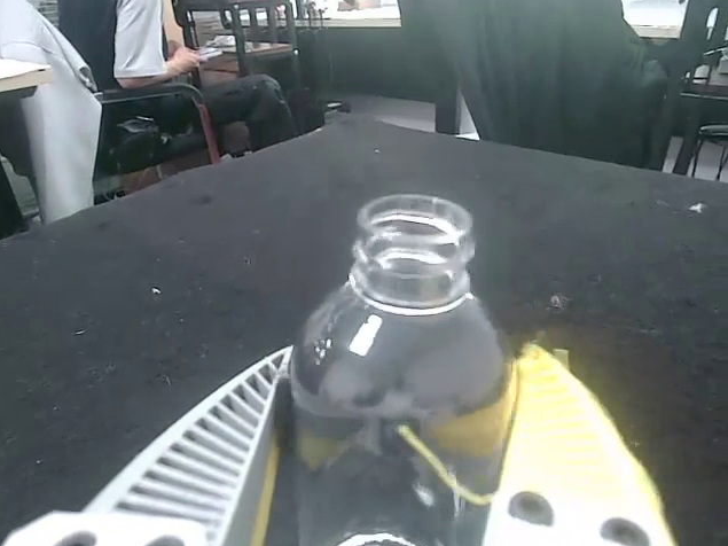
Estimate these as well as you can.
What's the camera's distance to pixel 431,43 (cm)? Approx. 63.4 cm
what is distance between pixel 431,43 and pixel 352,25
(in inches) Approx. 61.0 in
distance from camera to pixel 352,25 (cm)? Approx. 201.9 cm
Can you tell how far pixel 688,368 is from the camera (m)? Approx. 0.218 m
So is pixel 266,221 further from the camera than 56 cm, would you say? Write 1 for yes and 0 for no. 0
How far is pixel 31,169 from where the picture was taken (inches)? Approx. 52.3 in
